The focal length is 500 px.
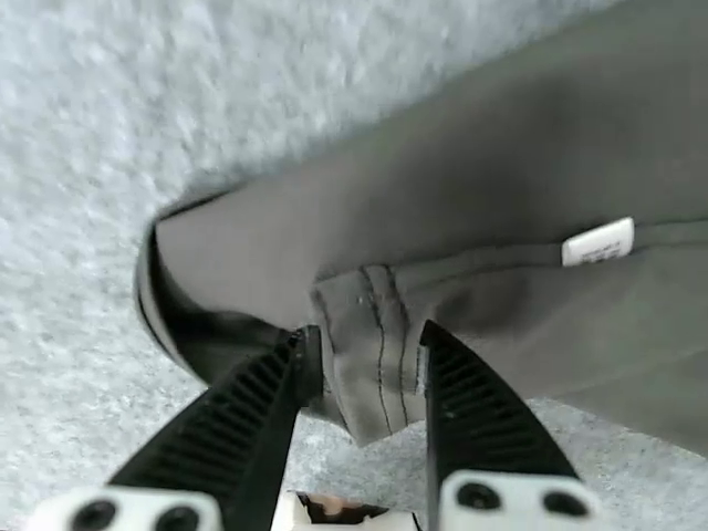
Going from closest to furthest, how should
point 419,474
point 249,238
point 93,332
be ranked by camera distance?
point 249,238
point 93,332
point 419,474

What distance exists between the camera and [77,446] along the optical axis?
20.7cm

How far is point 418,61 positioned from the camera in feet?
0.393

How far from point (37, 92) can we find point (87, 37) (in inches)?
0.80

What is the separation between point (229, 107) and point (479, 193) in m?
0.067

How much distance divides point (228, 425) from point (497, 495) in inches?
1.89

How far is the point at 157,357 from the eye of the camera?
177 millimetres

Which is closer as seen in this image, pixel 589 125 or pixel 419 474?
pixel 589 125

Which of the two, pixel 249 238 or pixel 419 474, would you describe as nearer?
pixel 249 238

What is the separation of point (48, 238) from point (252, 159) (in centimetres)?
6.7

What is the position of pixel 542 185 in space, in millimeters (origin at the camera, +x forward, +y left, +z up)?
(129, -51, 19)

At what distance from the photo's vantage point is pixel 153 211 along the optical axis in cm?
14.2

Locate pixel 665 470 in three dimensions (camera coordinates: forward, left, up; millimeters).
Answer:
(221, -143, -93)

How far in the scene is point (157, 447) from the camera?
87 millimetres

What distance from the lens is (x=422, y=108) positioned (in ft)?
0.399

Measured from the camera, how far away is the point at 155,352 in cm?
17.5

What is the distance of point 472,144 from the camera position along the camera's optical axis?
12.2 cm

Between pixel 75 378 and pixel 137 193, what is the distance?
3.37 inches

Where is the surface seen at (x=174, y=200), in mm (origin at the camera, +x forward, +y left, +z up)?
(140, 46, 17)

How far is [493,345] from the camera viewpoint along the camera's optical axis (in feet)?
0.516

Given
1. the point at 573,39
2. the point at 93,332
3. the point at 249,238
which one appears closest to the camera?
the point at 573,39

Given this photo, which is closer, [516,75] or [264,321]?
[516,75]

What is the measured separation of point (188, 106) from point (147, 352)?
9.1cm
